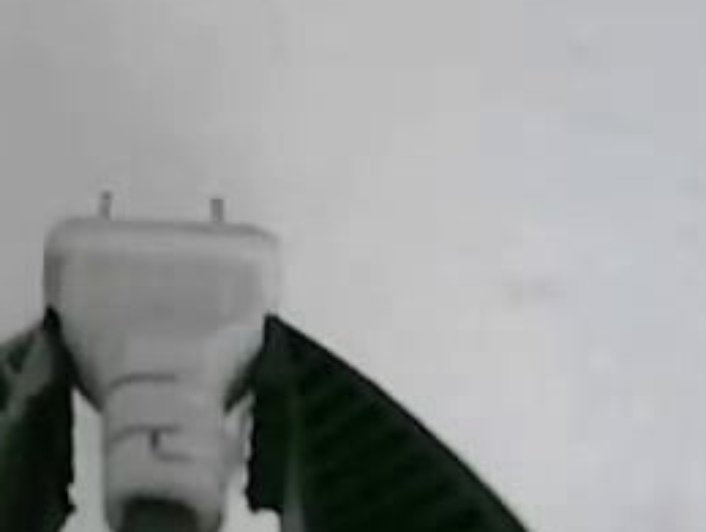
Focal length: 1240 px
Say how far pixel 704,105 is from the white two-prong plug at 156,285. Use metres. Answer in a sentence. The segment joining pixel 704,105 and the white two-prong plug at 156,285 has a length of 0.148 m.
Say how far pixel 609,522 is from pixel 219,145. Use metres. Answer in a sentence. The segment joining pixel 609,522 and pixel 219,145 has a length of 0.084 m.
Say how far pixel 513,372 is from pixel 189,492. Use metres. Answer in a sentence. The segment joining pixel 513,372 and pixel 189,492 has a length of 0.106 m.
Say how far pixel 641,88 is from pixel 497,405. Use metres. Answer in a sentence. The segment joining pixel 641,88 and pixel 497,405 has a length of 0.068 m.
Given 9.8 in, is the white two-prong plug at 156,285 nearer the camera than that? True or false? true
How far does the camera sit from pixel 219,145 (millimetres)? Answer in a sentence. In this image, the depth of pixel 219,145 is roughly 191 mm.
